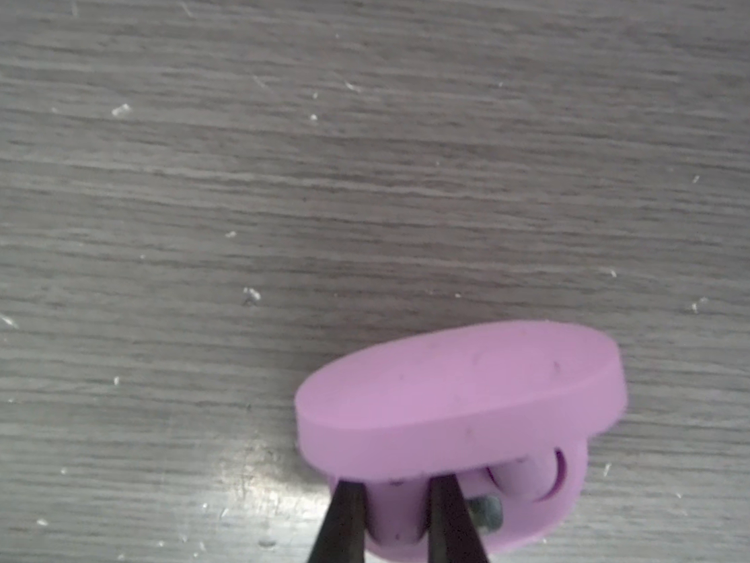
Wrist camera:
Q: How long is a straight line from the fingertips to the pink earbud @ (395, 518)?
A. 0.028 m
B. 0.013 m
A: B
